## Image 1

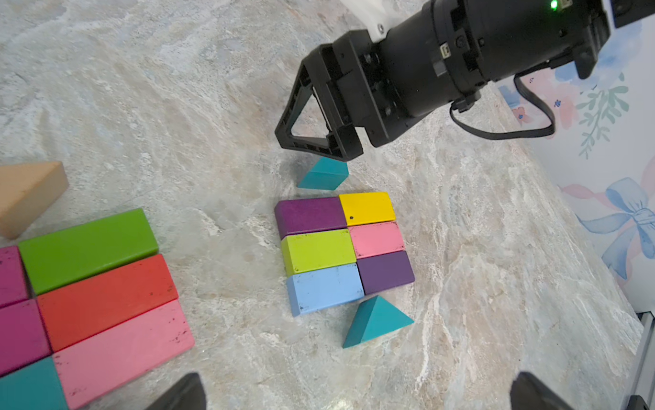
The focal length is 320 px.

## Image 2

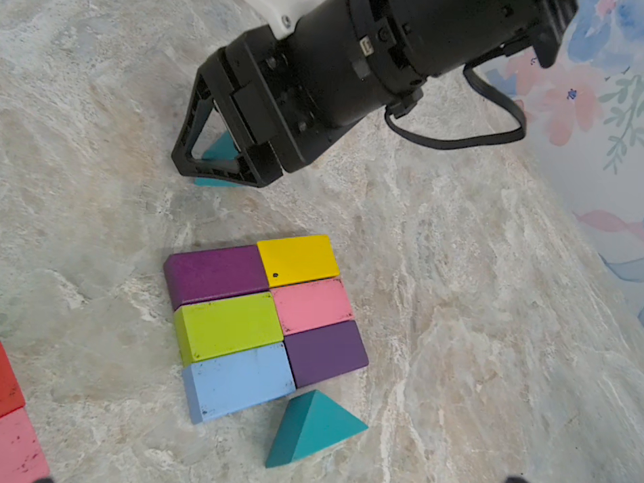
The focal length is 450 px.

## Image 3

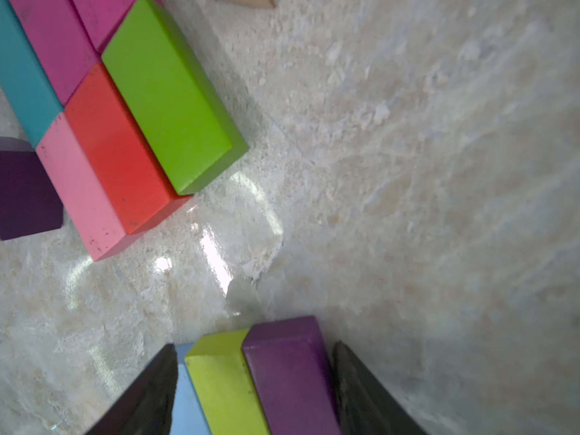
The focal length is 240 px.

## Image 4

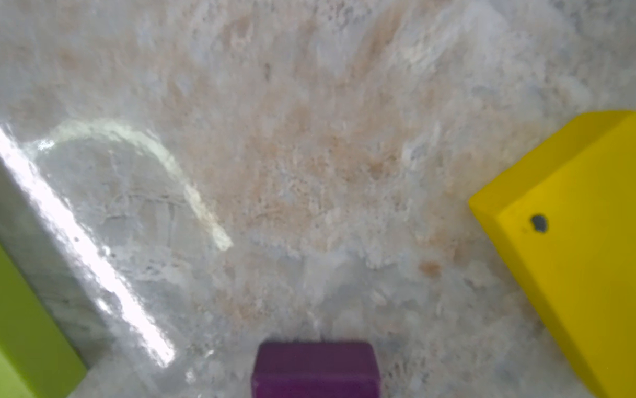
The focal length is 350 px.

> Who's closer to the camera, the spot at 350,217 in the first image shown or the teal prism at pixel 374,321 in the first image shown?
The teal prism at pixel 374,321 in the first image shown.
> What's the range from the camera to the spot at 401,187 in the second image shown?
The camera is 16.8 in from the spot at 401,187 in the second image shown.
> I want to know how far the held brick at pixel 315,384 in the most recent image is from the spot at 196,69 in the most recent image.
2.7 in or so.
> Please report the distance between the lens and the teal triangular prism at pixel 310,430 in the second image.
9.7 in or so.
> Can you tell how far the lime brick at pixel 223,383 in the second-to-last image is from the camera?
About 3.8 in.
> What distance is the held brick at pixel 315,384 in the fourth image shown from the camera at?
3.0 in, roughly.
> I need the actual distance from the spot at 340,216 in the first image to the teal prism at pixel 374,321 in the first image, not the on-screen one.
3.6 in
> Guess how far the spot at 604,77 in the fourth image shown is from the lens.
That's 3.1 in.
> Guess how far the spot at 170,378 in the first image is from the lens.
Looks like 8.2 in.
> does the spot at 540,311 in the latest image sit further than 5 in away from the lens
no
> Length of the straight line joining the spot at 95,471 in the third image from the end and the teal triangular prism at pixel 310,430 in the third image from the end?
Around 4.2 in, point to point.
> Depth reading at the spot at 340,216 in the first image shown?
Maybe 11.6 in.
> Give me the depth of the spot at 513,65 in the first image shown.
I'd say 6.6 in.
